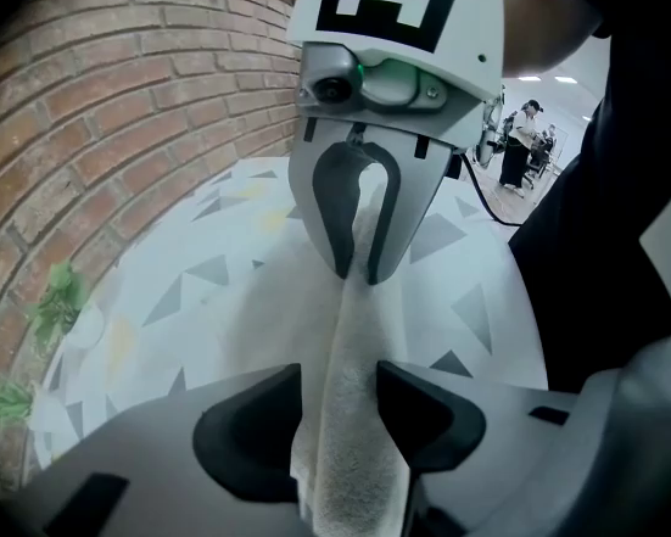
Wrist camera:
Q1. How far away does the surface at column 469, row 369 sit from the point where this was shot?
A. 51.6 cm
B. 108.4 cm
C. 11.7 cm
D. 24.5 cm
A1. C. 11.7 cm

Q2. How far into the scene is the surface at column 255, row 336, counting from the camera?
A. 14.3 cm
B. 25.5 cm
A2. A. 14.3 cm

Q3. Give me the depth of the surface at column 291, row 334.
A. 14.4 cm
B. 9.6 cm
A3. A. 14.4 cm

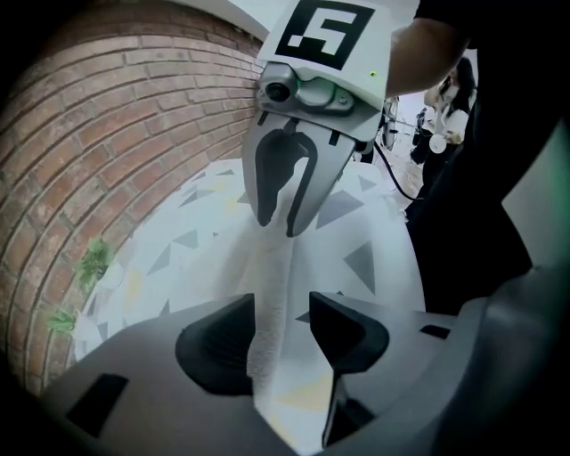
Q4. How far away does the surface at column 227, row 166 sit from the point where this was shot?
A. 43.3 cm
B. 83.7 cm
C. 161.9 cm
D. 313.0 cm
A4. A. 43.3 cm

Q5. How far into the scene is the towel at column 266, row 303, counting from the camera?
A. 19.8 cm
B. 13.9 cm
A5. B. 13.9 cm

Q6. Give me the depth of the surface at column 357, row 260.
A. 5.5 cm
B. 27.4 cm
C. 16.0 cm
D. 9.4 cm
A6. C. 16.0 cm

